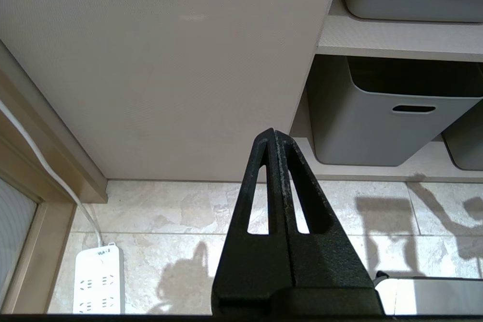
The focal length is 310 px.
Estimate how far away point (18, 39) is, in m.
0.403
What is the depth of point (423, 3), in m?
0.440
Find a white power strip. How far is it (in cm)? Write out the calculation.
Location: (98, 274)
Edge pixels: (74, 278), (122, 278)
Size in pixels = 122 - 74 = 48 px
Real size: about 10.5 cm
Distance = focal length * real size / size in pixels = 310 * 10.5 / 48 = 67.8 cm
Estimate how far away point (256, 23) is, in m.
0.388
